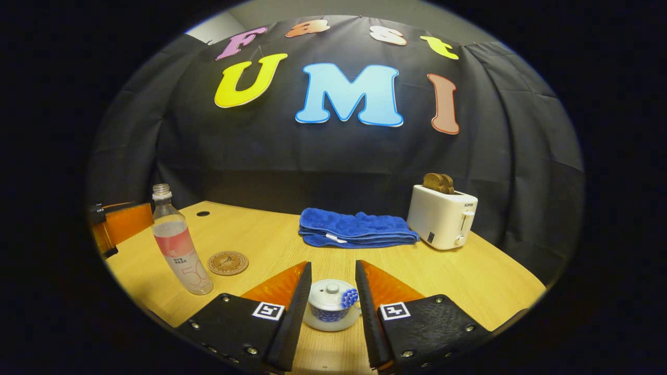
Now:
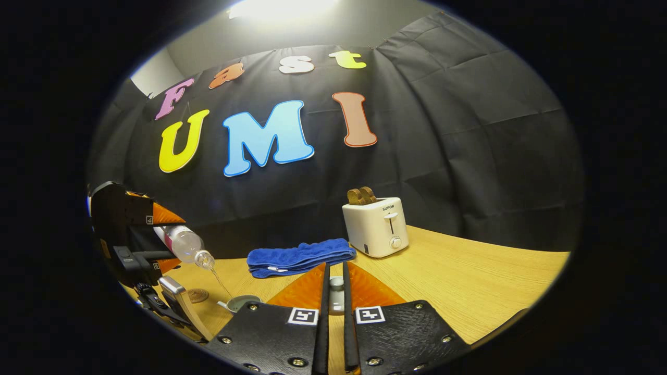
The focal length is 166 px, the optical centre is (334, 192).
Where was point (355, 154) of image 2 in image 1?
[437, 138]
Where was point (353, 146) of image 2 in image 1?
[438, 129]
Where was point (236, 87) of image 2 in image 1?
[319, 40]
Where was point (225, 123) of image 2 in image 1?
[306, 69]
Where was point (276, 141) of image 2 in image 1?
[364, 100]
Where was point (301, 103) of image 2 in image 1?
[396, 71]
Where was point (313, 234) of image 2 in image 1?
[372, 206]
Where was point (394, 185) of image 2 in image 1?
[461, 180]
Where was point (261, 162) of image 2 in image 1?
[343, 117]
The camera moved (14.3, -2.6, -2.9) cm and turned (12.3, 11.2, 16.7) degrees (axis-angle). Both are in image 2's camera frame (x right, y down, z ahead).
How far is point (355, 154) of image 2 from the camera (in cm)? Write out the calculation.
In image 1: (437, 138)
Lens distortion: too large to triangulate
Depth by eye: about 70.5 cm
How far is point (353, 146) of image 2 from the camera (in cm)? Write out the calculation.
In image 1: (438, 129)
Lens distortion: too large to triangulate
Depth by eye: about 70.4 cm
